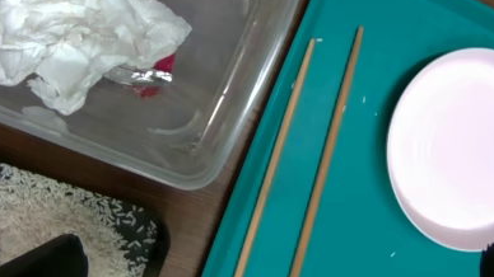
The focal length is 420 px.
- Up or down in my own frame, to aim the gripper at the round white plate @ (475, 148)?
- In the end effector's frame, pointing straight at the round white plate @ (475, 148) requires the gripper to move down.
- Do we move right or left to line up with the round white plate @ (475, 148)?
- The round white plate @ (475, 148) is positioned to the gripper's right.
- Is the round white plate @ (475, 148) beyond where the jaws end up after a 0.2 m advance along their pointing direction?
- Yes.
